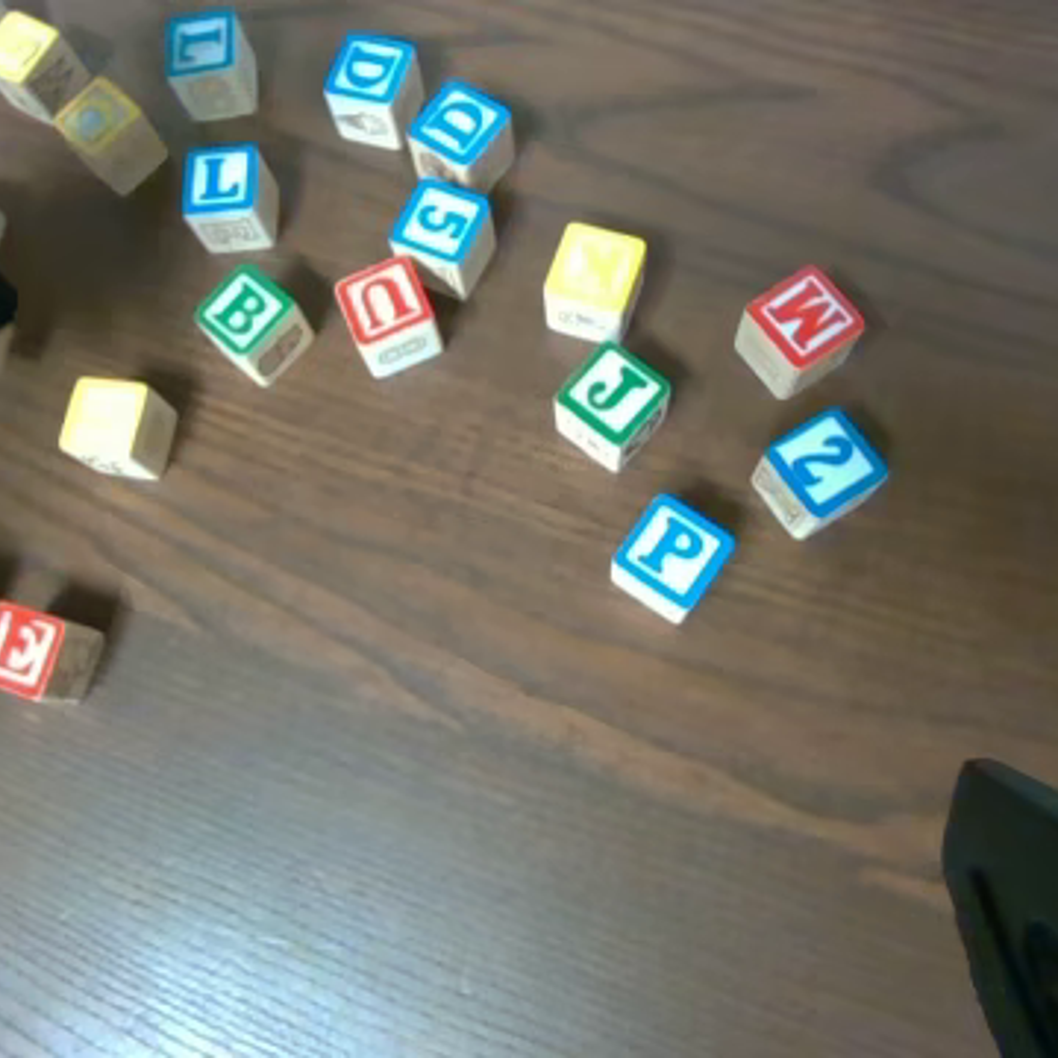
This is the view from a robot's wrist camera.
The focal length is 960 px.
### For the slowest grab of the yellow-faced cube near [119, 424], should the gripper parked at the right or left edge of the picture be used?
Right

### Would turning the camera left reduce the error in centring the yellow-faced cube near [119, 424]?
Yes

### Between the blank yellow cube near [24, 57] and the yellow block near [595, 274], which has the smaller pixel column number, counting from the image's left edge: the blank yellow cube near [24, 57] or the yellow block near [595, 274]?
The blank yellow cube

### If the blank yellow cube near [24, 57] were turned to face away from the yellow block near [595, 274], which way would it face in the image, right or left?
Left

